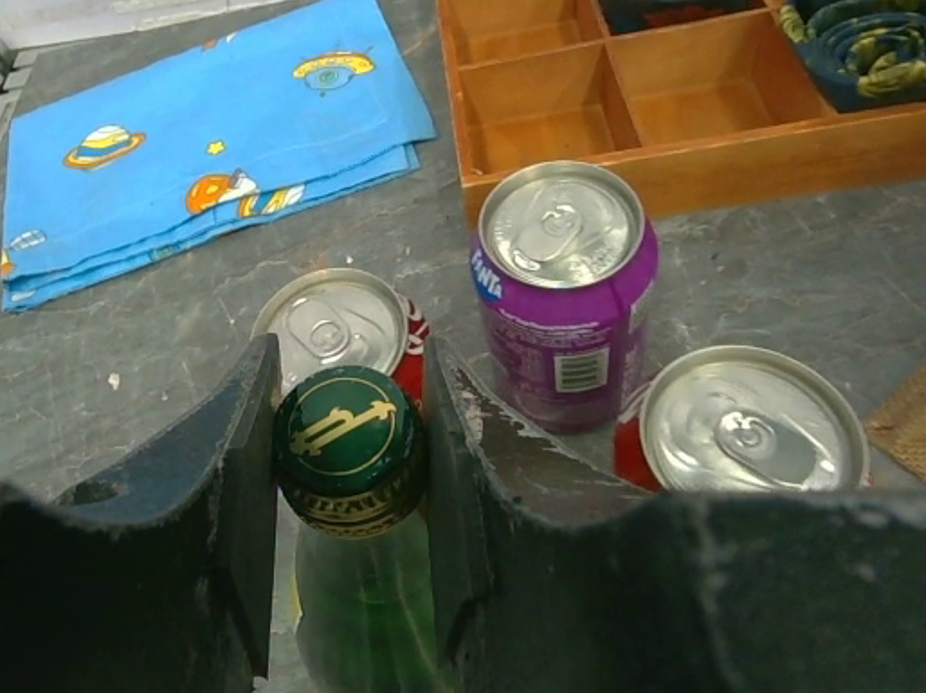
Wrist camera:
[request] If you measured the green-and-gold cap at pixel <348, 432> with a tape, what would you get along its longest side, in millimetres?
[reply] 28
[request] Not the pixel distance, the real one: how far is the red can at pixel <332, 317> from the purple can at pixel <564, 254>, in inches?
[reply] 3.1
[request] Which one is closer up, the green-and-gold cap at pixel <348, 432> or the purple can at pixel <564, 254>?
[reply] green-and-gold cap
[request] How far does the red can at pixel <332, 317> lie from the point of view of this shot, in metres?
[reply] 0.235
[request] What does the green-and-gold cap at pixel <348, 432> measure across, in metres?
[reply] 0.019
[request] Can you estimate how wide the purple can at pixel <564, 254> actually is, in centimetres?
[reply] 5.5
